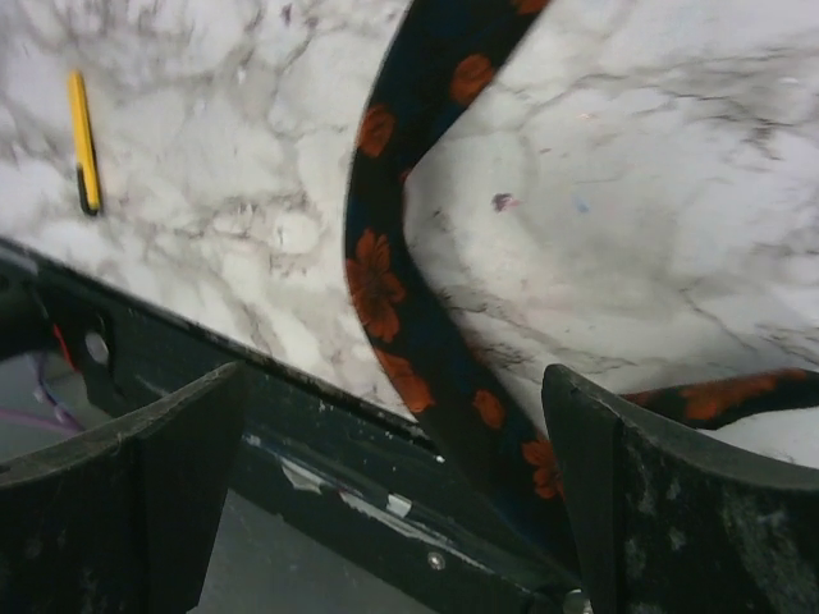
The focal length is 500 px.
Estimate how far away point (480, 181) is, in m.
0.240
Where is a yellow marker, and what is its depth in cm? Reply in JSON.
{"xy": [86, 156], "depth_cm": 36.5}
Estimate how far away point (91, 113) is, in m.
0.360
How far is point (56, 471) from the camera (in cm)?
7.4
